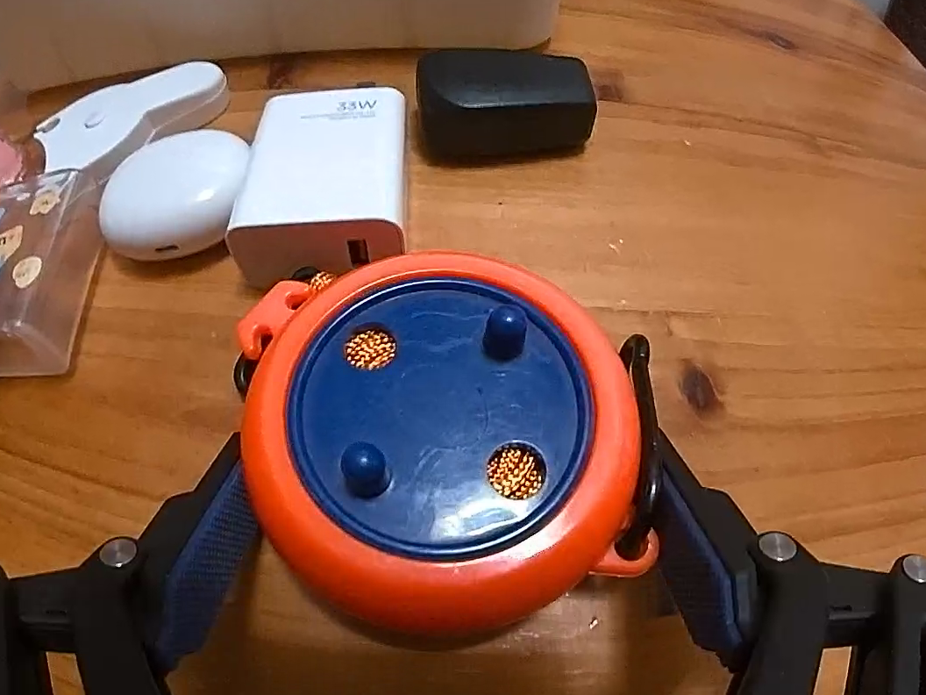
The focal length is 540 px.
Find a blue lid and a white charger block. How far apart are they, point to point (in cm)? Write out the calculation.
Blue lid: pixel (399, 447), depth: about 8.5 cm
White charger block: pixel (321, 197), depth: about 12.7 cm
Offset across the image: about 5.3 cm
Depth offset = 12.7 - 8.5 = 4.2 cm
Total distance = sqrt(offset across the image^2 + depth offset^2) = sqrt(5.3^2 + 4.2^2) = 6.8 cm
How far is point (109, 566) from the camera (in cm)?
6.4
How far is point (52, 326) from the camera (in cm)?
11.9
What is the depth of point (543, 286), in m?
0.10
